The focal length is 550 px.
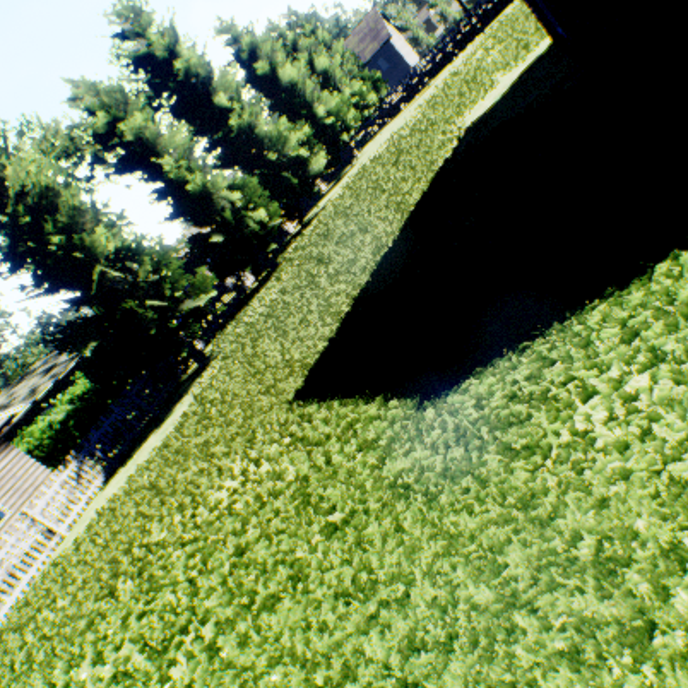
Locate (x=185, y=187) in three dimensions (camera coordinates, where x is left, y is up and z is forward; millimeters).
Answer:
(6568, 6638, 23713)

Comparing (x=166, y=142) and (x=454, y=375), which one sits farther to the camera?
(x=166, y=142)

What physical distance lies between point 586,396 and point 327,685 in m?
2.41

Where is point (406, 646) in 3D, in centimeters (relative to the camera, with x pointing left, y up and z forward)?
(-37, -172, 316)

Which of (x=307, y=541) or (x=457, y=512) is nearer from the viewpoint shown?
(x=457, y=512)

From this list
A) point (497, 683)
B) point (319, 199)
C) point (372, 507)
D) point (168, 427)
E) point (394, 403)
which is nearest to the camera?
point (497, 683)

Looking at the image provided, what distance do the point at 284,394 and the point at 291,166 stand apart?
914 inches

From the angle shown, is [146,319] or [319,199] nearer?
[146,319]

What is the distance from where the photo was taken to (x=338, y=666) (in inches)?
137

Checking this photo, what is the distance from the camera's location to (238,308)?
24.5 meters

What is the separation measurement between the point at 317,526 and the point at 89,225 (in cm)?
1624

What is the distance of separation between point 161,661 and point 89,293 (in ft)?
48.0

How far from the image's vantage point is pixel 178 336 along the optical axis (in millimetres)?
18926

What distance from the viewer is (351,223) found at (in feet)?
54.9

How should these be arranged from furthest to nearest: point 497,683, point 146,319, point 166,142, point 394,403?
point 166,142 → point 146,319 → point 394,403 → point 497,683

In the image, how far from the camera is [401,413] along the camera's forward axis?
515cm

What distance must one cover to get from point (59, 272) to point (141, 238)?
2.84 meters

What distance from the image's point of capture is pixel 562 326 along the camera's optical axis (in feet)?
13.3

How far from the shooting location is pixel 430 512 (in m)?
3.77

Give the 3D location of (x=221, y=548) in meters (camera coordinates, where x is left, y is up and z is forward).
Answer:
(1.31, -2.24, 6.27)

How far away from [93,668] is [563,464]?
6.27 metres

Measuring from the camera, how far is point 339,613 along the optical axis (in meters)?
3.84

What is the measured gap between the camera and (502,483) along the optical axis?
3482 mm
